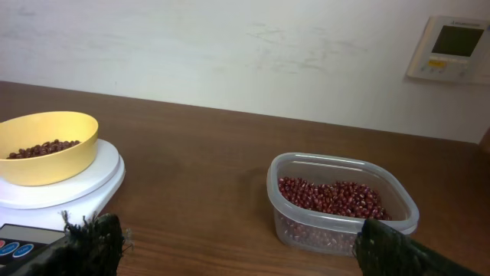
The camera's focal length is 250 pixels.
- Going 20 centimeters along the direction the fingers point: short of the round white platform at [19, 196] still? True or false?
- false
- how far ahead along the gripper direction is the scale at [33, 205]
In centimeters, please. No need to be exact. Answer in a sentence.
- The remaining forward travel before the fingers are even with the scale at [33, 205] is 14 centimeters.
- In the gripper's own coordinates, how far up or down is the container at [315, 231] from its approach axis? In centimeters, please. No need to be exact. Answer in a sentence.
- The gripper's vertical error to the container at [315, 231], expressed in its own frame, is 13 centimeters down.
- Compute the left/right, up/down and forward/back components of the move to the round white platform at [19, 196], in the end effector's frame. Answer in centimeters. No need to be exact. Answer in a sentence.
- Measured from the fingertips in gripper coordinates, the round white platform at [19, 196] lies 25 centimeters to the left, 10 centimeters down and 15 centimeters forward.
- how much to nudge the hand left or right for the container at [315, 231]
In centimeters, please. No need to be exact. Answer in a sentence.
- The lateral shift required before the jaws line up with the container at [315, 231] is 8 centimeters to the right.
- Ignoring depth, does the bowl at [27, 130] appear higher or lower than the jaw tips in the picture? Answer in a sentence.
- In the picture, the bowl at [27, 130] appears higher than the jaw tips.
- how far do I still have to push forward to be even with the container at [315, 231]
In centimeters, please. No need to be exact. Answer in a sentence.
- Measured along the approach axis, the fingertips are short of the container at [315, 231] by 12 centimeters.
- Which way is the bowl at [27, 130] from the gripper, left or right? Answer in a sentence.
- In this image, the bowl at [27, 130] sits on the gripper's left.
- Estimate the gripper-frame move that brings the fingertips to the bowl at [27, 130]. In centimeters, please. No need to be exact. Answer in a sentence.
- In the tool frame, the offset from the fingertips to the bowl at [27, 130] is 29 centimeters to the left, 6 centimeters down and 23 centimeters forward.
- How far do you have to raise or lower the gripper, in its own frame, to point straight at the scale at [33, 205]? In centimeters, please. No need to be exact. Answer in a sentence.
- The up/down offset of the scale at [33, 205] from the tool axis, in the end effector's frame, is 11 centimeters down.
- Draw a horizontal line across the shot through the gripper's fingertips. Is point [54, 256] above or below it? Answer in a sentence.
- In the shot, point [54, 256] is below the gripper's fingertips.
